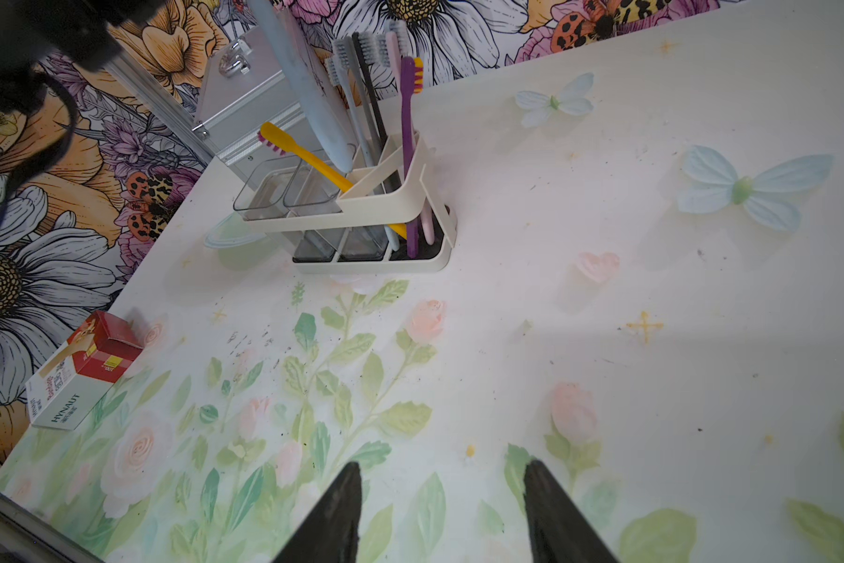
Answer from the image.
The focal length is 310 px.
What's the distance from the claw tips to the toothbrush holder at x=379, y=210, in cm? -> approx 24.3 centimeters
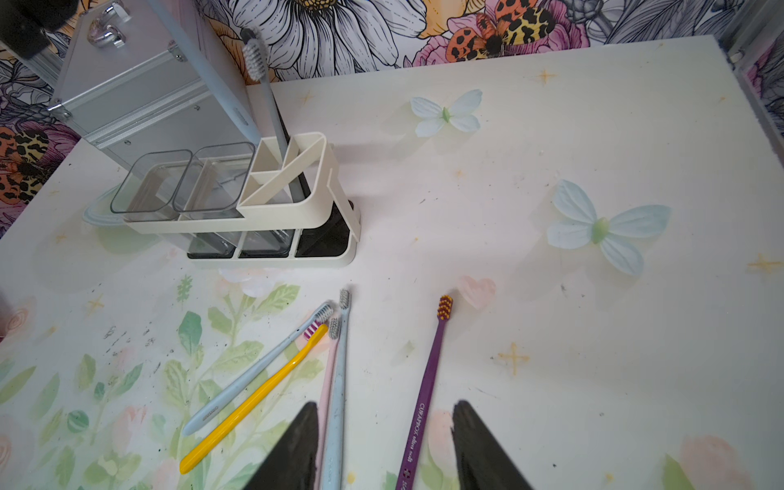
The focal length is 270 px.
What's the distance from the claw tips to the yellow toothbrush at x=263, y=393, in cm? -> approx 23.4 centimeters
